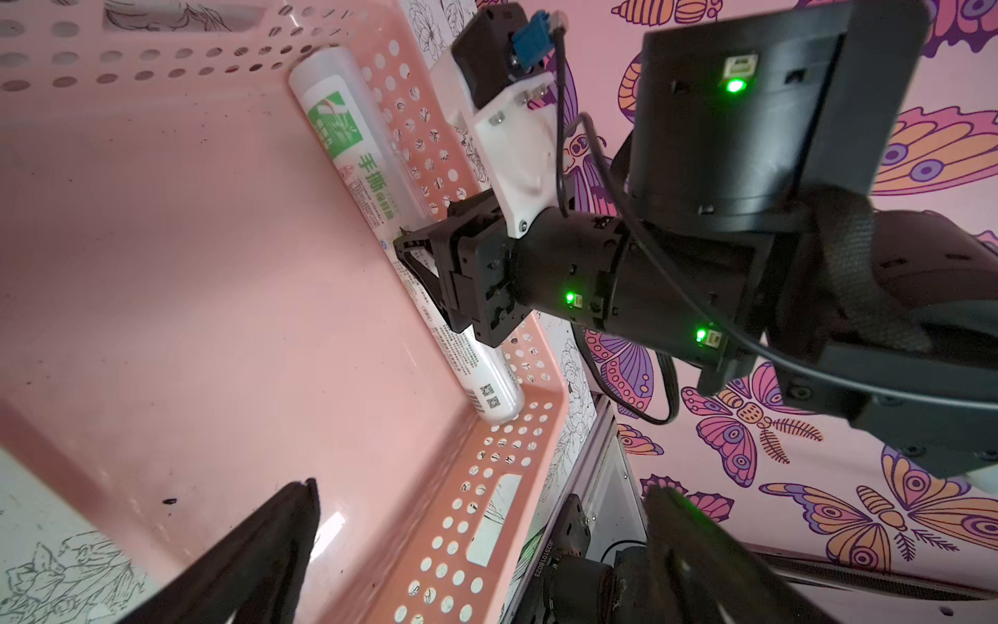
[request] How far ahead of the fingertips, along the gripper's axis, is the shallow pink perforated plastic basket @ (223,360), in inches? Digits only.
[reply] 3.7
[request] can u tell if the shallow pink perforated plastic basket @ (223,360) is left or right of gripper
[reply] left
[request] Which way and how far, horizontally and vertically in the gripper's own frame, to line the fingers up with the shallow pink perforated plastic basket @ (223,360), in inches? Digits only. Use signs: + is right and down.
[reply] -5.5, 0.9
